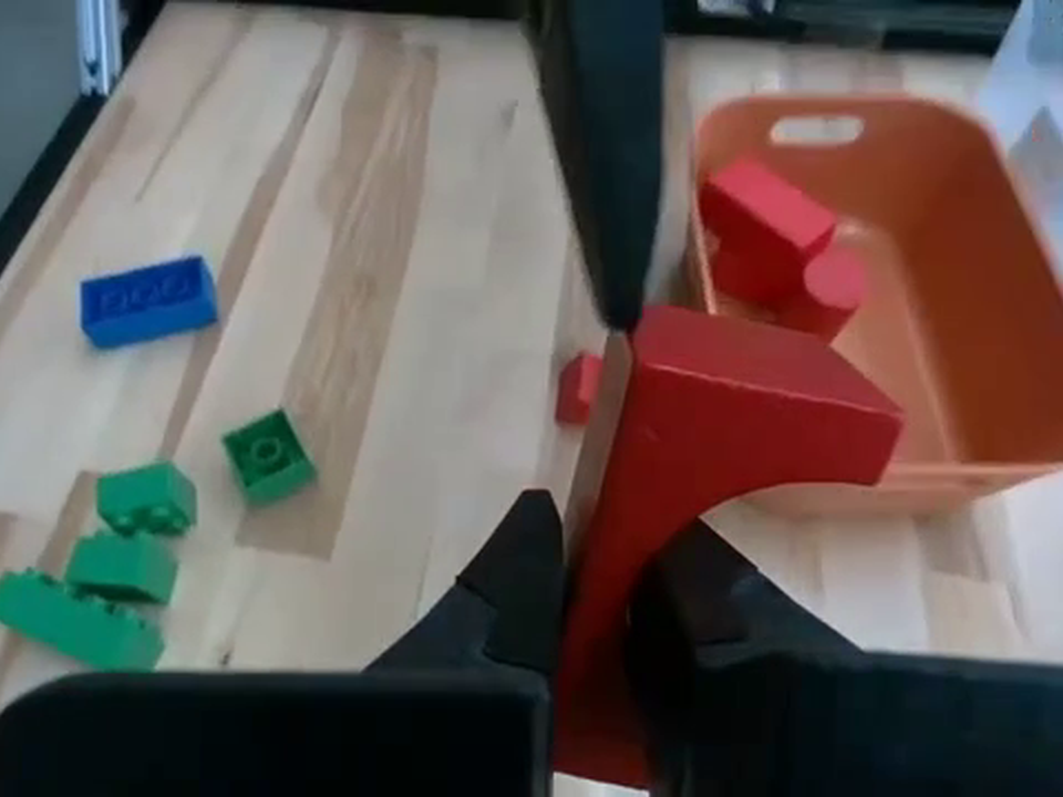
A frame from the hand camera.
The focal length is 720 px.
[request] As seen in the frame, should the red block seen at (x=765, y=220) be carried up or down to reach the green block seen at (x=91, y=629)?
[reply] down
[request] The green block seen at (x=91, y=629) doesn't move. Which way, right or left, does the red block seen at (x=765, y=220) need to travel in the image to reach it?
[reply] left
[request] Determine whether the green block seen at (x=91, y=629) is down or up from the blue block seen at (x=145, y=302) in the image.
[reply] down
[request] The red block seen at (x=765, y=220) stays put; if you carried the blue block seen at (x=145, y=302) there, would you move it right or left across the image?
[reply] right
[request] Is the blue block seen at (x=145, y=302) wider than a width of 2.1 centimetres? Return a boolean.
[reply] true
